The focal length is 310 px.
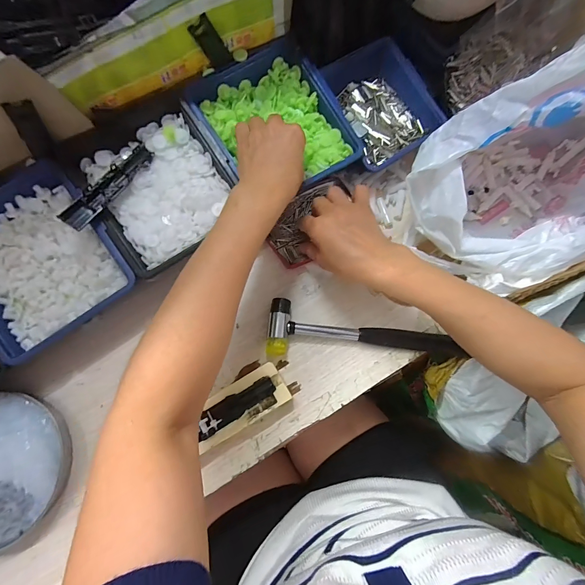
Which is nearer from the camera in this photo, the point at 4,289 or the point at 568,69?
the point at 568,69

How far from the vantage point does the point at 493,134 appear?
293 millimetres

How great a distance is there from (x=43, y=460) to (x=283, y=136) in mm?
392

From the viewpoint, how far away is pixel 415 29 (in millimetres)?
377

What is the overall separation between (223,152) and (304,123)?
4.10 inches

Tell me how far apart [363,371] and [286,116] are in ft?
1.022

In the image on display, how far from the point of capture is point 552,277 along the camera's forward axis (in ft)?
1.048

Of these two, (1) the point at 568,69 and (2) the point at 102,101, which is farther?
(2) the point at 102,101

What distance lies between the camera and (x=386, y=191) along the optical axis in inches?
15.89

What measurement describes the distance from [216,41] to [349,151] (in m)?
0.181

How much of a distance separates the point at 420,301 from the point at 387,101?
285mm

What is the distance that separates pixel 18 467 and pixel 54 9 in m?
0.413

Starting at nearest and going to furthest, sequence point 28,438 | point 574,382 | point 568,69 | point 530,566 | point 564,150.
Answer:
point 530,566
point 574,382
point 568,69
point 28,438
point 564,150

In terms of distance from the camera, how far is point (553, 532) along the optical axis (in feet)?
1.416

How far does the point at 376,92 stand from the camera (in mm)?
411

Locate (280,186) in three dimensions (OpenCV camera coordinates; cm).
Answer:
(-1.0, -9.5, 27.9)

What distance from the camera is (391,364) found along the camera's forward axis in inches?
13.93

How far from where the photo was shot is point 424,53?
0.391 metres

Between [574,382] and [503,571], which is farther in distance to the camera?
[574,382]

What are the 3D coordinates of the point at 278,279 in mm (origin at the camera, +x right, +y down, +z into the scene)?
(-17, -16, 380)

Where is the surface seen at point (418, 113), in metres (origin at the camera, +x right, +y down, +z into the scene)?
(0.161, -0.229, 0.399)

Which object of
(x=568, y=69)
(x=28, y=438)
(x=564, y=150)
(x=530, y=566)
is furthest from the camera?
(x=564, y=150)

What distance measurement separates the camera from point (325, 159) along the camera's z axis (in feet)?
1.180
